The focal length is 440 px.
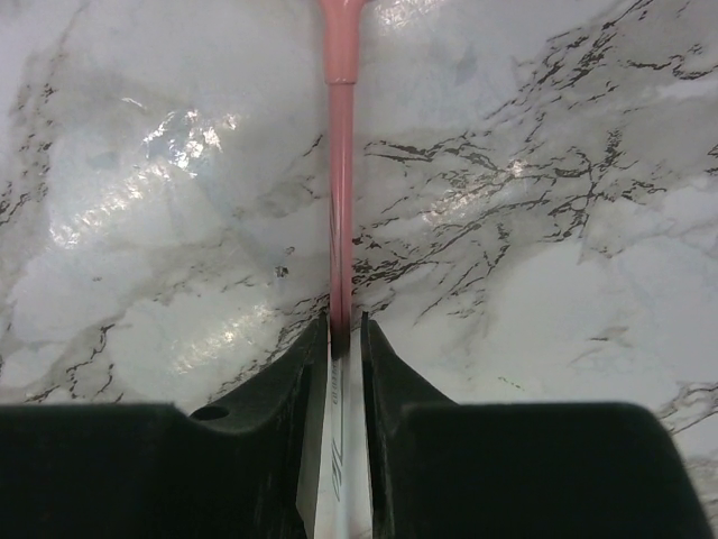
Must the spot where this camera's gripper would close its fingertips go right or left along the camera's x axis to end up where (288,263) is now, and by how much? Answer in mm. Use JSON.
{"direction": "left", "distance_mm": 18}

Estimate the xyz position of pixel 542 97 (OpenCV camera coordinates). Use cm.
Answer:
(5.3, -5.1, 12.9)

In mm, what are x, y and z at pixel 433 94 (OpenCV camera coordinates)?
(21, -51, 127)

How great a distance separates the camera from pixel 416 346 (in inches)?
6.38

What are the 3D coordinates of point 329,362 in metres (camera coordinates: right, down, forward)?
(-0.012, 0.033, 0.160)

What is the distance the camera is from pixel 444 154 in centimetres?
13.4

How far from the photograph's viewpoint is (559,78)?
0.13 meters

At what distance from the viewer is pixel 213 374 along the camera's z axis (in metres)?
0.16

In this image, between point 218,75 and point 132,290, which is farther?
point 132,290

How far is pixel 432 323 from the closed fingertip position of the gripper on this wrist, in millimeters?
33

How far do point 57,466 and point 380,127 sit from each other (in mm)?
116

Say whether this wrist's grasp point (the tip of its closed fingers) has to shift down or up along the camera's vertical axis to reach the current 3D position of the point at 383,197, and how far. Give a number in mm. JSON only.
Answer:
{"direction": "up", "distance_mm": 43}

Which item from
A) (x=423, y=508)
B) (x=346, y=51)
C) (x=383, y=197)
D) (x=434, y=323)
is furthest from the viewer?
(x=434, y=323)

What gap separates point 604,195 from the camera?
143 millimetres

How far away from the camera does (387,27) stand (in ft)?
0.39

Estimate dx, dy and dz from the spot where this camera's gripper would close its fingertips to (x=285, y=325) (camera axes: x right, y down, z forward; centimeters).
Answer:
(-2.1, -0.1, 0.6)

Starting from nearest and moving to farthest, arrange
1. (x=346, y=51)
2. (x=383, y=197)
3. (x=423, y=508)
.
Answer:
(x=423, y=508) < (x=346, y=51) < (x=383, y=197)

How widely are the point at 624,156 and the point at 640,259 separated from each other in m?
0.04

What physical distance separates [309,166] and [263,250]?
31mm

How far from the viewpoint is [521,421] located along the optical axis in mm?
33

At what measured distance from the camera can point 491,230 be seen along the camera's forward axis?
0.476 ft

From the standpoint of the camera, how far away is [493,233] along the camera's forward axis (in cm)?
14.6

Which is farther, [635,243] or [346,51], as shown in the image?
[635,243]

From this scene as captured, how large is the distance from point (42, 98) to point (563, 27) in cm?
14.6

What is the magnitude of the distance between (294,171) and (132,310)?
7.3 cm

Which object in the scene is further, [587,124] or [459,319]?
[459,319]

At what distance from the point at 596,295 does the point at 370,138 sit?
9.9 cm
